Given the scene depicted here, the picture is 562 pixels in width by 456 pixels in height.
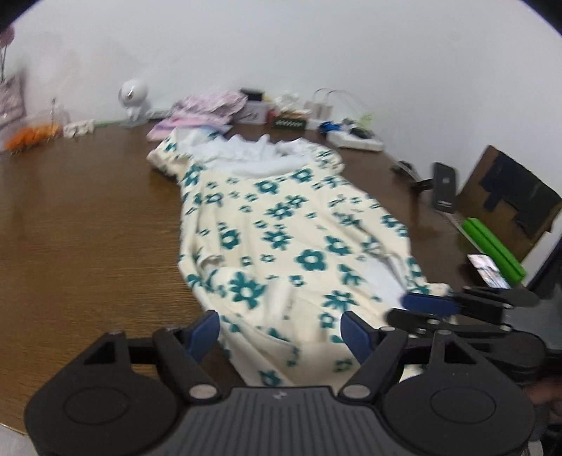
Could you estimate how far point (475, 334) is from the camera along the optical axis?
0.465ft

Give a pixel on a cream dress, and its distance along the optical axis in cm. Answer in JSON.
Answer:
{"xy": [281, 225], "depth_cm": 29.8}

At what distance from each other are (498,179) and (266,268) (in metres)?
0.923

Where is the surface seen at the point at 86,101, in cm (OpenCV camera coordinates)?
(-59.1, -46.1, 53.6)

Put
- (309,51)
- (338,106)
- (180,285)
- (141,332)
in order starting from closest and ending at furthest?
1. (141,332)
2. (180,285)
3. (309,51)
4. (338,106)

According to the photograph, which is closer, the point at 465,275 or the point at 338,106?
the point at 465,275

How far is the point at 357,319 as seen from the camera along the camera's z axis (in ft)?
0.409

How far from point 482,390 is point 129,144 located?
2.020ft

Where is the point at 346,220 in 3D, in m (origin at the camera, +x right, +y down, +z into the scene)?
(0.082, -0.038, 0.311)

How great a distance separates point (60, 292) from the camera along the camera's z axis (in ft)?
0.594

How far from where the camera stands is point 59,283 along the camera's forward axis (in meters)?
0.187

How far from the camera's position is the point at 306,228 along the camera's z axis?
300 mm

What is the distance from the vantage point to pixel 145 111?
0.601 metres

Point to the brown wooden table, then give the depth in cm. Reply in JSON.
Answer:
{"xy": [88, 218], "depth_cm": 26.5}

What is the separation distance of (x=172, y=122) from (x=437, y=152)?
994 mm

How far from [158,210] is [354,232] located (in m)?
0.239

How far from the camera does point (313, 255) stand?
264 mm

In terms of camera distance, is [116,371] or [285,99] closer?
[116,371]

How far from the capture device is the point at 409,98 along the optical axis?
0.731 m
